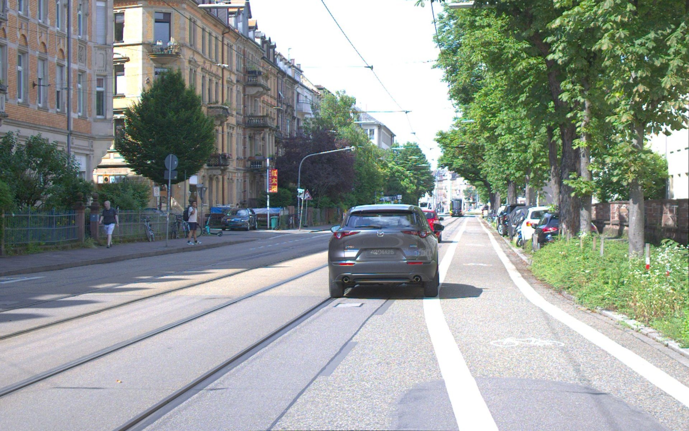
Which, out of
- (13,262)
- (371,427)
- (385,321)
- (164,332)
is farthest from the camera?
(13,262)

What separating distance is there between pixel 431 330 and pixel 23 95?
40.4m

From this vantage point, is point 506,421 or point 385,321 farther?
point 385,321

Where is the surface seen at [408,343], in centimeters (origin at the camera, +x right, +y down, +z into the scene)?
(73, 146, 1361)

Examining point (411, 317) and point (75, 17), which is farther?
point (75, 17)

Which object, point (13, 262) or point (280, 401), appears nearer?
point (280, 401)

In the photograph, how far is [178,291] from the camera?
71.8 feet

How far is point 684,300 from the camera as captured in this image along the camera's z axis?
15.1 meters

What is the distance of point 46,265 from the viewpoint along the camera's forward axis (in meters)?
30.5

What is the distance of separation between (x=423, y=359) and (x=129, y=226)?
35993 millimetres

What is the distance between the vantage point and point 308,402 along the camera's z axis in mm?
9552

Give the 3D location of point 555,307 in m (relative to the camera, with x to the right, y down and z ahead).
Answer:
(3.22, 1.45, 18.56)

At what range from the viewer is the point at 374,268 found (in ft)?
62.6

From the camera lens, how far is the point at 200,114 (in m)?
67.3

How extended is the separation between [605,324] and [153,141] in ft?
174

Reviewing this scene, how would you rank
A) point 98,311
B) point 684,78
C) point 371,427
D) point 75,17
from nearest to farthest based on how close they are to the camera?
point 371,427 < point 98,311 < point 684,78 < point 75,17

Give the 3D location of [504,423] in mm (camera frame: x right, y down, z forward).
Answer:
(1118, 1458, 8492)

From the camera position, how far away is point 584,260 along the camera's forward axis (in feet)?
76.9

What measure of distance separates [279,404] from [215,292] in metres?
12.7

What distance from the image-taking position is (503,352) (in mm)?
12784

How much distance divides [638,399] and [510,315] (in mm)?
7278

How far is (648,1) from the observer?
64.5ft

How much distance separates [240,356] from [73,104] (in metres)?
48.5
